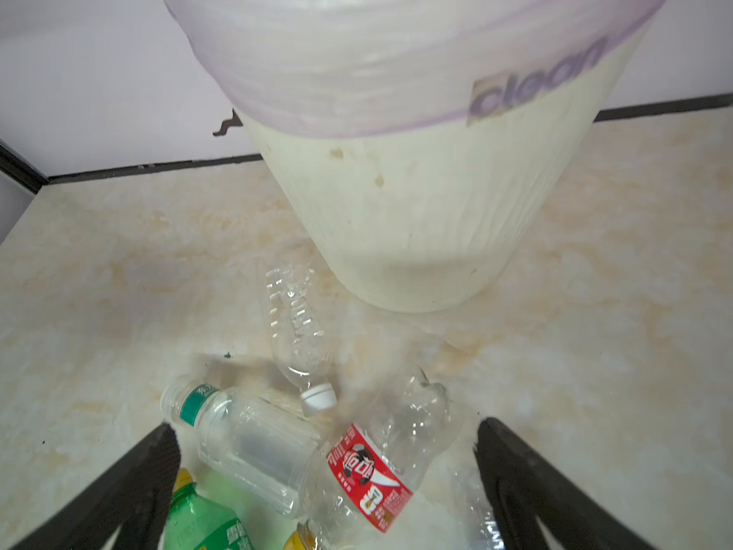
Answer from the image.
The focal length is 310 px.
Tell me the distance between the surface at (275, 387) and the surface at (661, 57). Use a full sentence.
Measured point to point, the surface at (275, 387) and the surface at (661, 57) are 0.558 metres apart.

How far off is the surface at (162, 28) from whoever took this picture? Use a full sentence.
The surface at (162, 28) sits 0.358 metres from the camera.

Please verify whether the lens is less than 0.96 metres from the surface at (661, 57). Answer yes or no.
yes

